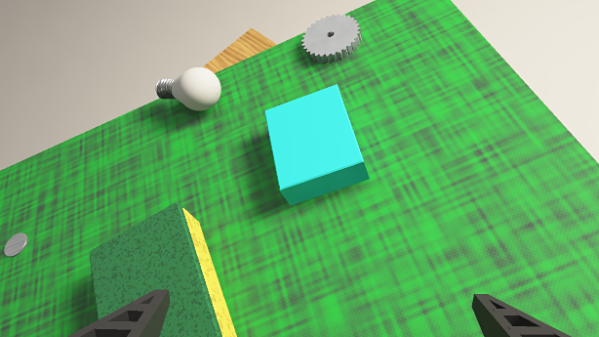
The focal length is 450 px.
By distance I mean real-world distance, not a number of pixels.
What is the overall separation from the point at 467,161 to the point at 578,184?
6.0cm

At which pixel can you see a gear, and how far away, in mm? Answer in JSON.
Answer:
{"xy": [332, 38], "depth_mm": 362}

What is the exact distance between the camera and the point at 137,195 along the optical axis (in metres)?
0.346

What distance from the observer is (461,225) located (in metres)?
0.256

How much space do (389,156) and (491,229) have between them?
0.256ft

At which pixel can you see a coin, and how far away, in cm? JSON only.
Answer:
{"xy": [16, 244], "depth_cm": 35.4}

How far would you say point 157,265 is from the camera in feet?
0.881

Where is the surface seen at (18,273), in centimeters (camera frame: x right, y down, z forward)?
(-21.2, 7.8, 34.0)

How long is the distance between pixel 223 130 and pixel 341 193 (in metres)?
0.118

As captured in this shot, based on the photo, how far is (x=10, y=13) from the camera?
2176mm

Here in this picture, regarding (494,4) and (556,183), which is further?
(494,4)

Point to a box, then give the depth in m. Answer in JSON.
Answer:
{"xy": [314, 146], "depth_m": 0.291}

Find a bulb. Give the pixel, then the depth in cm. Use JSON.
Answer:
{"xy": [191, 89], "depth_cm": 34.7}

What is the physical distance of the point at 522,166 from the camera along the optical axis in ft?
0.867

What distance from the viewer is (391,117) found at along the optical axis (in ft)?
1.026

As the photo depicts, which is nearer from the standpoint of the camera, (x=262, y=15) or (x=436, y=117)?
(x=436, y=117)

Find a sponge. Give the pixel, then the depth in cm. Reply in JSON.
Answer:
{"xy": [164, 265], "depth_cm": 26.7}

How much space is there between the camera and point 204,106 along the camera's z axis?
35.8 cm

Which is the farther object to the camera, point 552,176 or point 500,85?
point 500,85

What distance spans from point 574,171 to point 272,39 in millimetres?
1306

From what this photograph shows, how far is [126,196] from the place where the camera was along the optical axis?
0.349 metres

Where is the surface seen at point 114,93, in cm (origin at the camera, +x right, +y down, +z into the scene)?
(-64.4, -26.2, 156.7)
